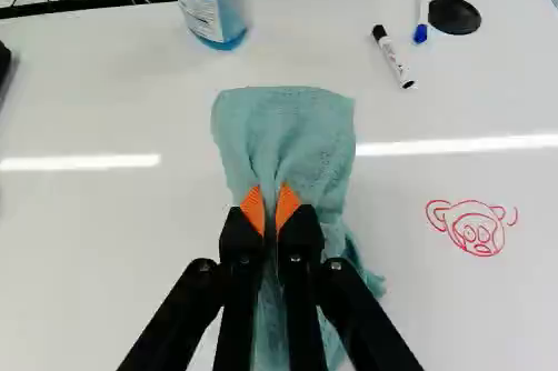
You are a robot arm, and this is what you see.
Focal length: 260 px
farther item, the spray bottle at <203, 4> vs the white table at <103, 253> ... The spray bottle
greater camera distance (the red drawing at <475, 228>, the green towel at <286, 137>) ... The red drawing
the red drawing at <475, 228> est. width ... 8.8 cm
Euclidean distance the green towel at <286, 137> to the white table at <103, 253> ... 29.2 cm
